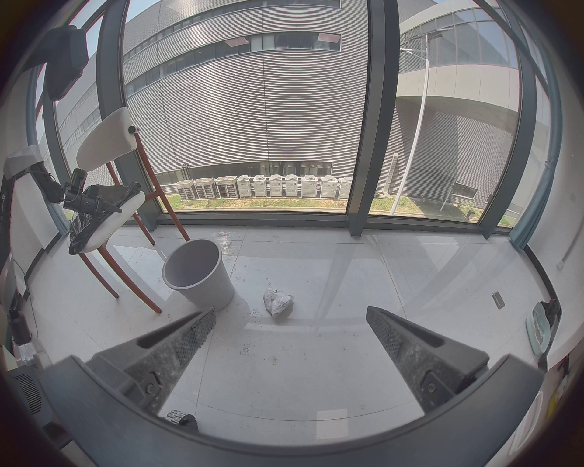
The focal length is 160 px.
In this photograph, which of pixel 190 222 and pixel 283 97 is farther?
pixel 190 222

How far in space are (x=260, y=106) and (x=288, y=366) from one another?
1.11 m

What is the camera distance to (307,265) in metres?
0.77

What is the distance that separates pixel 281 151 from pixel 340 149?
1.046 feet

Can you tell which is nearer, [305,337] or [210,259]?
[305,337]

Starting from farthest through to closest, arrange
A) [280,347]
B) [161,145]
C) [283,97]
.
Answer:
[161,145] → [283,97] → [280,347]

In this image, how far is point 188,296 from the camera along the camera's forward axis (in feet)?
1.52

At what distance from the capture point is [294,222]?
0.97 m

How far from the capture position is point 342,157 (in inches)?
31.03

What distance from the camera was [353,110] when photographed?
2.052ft

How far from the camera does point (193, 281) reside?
0.61 metres

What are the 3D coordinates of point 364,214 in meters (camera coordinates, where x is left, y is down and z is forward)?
(-0.405, -0.106, 0.821)

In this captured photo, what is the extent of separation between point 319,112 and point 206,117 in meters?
0.59

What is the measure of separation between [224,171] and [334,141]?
64.5cm

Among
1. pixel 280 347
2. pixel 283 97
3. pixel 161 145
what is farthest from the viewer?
pixel 161 145

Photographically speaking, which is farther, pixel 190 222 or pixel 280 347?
pixel 190 222

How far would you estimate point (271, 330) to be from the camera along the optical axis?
1.764ft

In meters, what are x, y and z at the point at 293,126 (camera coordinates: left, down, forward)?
(-0.012, -0.542, 0.702)

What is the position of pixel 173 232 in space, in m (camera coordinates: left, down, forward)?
(0.842, -0.009, 0.967)

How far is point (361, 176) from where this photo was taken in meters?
0.75

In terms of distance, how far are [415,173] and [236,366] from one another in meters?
1.32

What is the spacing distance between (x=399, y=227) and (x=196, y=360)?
1.32 metres

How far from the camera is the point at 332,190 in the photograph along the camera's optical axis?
915 mm
